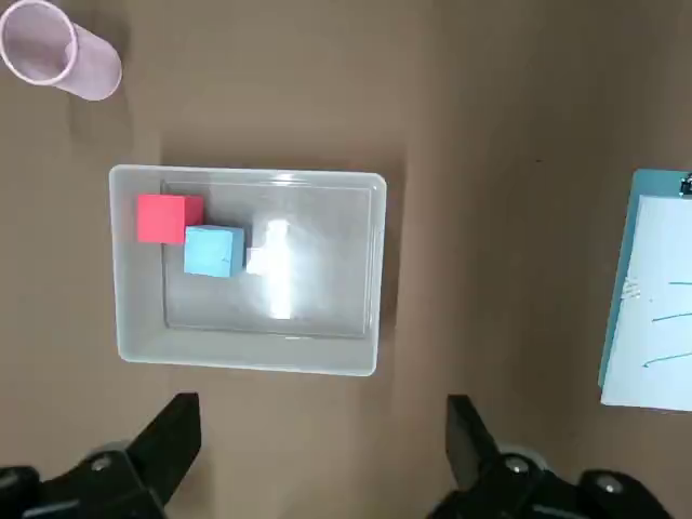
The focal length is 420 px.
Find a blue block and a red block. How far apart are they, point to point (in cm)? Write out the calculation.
Blue block: at (214, 249), depth: about 53.6 cm
Red block: at (164, 215), depth: about 53.1 cm
Offset in the image plane: about 7.5 cm
Depth offset = 53.6 - 53.1 = 0.5 cm
Distance = sqrt(offset in the image plane^2 + depth offset^2) = sqrt(7.5^2 + 0.5^2) = 7.5 cm
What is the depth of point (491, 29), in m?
0.535
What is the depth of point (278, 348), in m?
0.570
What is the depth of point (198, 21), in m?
0.553
